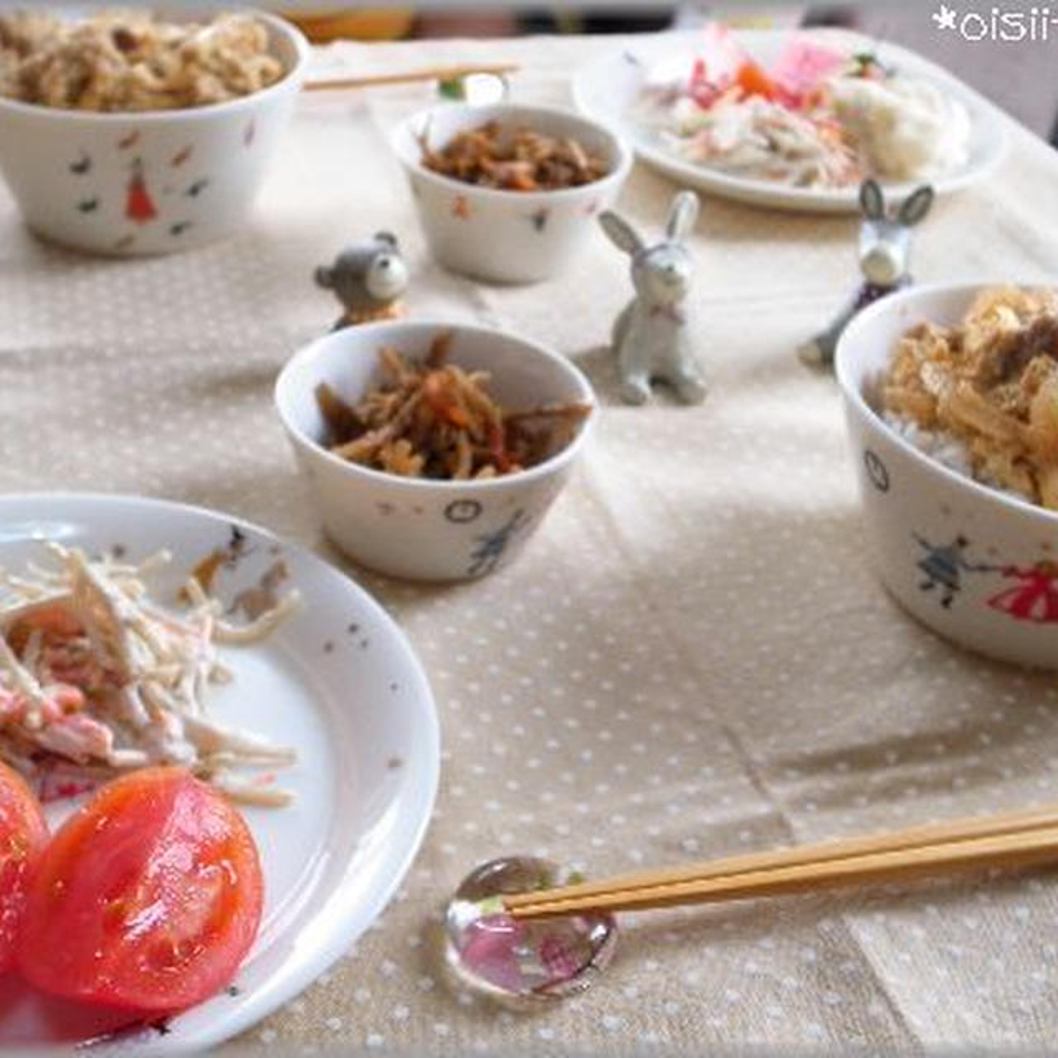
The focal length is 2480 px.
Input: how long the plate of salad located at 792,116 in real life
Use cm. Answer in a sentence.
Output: I make the plate of salad located at 792,116 about 18.8 cm.
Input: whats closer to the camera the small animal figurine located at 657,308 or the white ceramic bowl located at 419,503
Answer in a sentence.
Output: The white ceramic bowl is closest.
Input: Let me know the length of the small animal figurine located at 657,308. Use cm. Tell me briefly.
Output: Roughly 7.4 cm at its longest.
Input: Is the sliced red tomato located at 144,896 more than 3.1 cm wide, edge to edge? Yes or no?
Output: yes
